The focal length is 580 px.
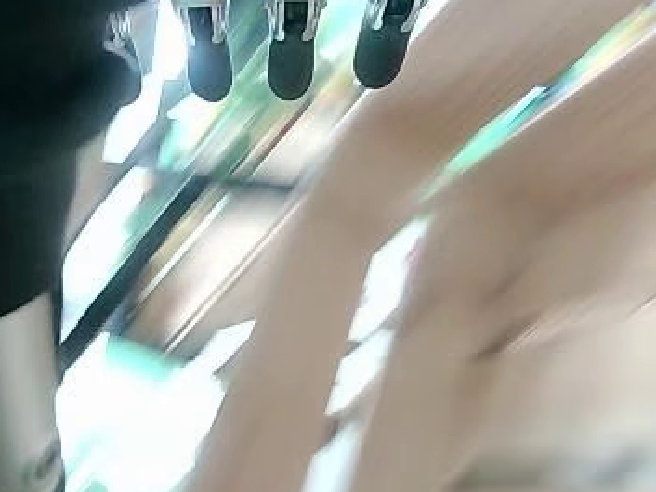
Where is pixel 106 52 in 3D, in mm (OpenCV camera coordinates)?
(-24, -22, 62)

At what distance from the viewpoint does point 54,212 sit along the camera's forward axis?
6.7 cm

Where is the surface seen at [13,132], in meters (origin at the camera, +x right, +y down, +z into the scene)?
(-0.032, -0.012, 0.055)

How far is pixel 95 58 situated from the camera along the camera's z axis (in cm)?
6.0

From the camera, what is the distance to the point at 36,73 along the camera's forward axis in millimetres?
54

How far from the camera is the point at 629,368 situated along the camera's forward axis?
260 mm

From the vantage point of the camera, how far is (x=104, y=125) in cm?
6.5

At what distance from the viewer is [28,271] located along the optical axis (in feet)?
0.223

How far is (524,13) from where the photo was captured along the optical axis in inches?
10.21

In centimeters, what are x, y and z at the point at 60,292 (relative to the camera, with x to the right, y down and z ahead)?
(-3.8, 0.7, 7.8)

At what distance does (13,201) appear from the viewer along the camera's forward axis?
61mm

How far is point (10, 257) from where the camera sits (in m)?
0.064
